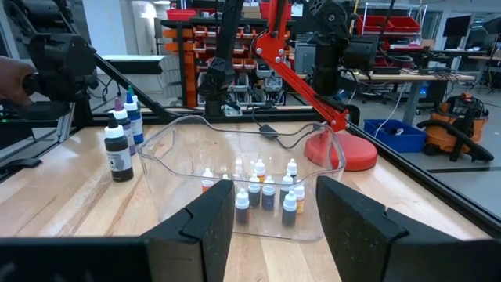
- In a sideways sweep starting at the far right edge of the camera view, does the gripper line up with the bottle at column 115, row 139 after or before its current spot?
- After.
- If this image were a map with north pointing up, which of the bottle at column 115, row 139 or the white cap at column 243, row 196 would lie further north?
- The bottle.
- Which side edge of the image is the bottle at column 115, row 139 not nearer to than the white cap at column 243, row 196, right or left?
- Right.
